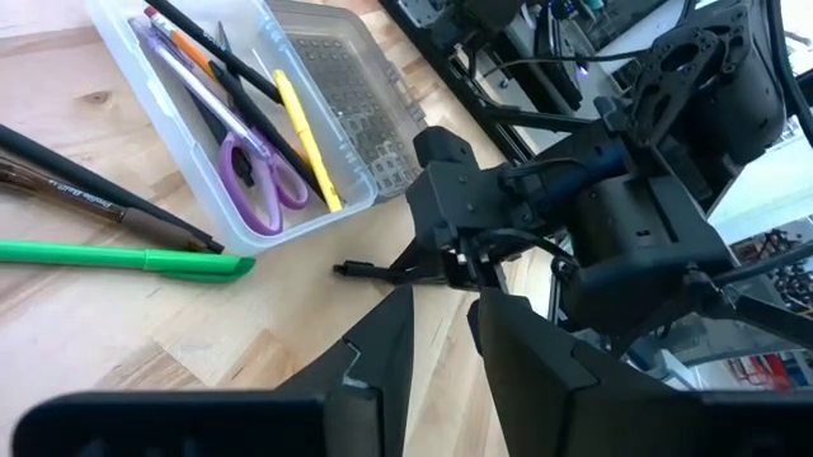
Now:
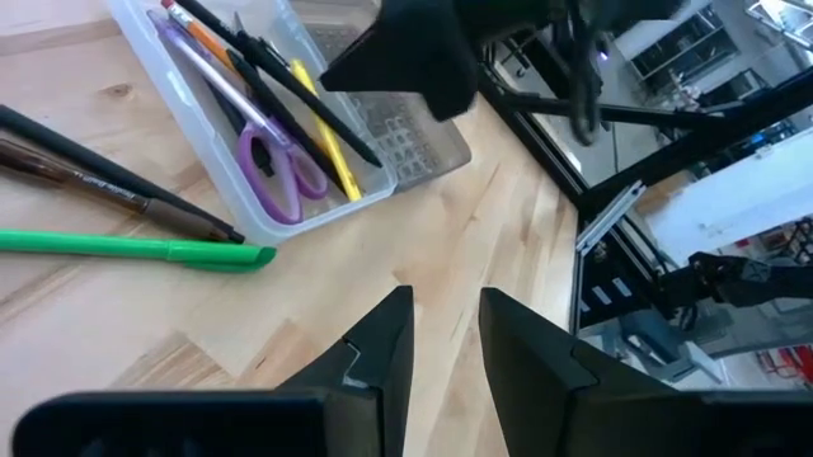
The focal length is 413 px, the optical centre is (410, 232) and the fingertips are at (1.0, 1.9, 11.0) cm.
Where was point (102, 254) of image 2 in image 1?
[77, 264]
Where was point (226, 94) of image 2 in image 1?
[208, 104]
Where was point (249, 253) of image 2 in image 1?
[228, 263]
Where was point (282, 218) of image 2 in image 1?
[262, 229]
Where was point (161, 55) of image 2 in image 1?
[142, 64]
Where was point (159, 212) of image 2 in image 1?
[136, 221]
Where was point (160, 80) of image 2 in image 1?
[140, 88]
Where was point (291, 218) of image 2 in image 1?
[271, 229]
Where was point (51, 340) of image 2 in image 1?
[21, 351]
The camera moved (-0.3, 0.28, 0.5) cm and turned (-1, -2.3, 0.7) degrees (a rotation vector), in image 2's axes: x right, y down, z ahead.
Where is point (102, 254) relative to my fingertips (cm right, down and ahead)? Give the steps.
Match in image 1: (77, 264)
Lens distortion: small
Without the rotation = (77, 264) rotated by (1, 2.3, -0.7) degrees = (104, 260)
Parallax in y = 260 - 254 = 6 px, too small to triangulate
Depth ~ 21.0 cm
Right of the camera ~ -15.9 cm
Down from the camera ~ 1.1 cm
From the fingertips = (right, down, depth) - fingertips = (-15.9, 1.1, 21.0) - (1.0, 1.9, 11.0) = (-16.9, -0.8, 10.0) cm
Between the fingers? no
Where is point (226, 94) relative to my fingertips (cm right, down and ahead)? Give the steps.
Match in image 1: (208, 104)
Lens distortion: small
Without the rotation = (208, 104) rotated by (1, 2.3, -0.7) degrees = (226, 101)
Parallax in y = 101 - 94 = 7 px, too small to triangulate
Depth ~ 28.8 cm
Right of the camera ~ -12.9 cm
Down from the camera ~ -9.8 cm
From the fingertips = (right, down, depth) - fingertips = (-12.9, -9.8, 28.8) - (1.0, 1.9, 11.0) = (-13.9, -11.7, 17.8) cm
Between the fingers? no
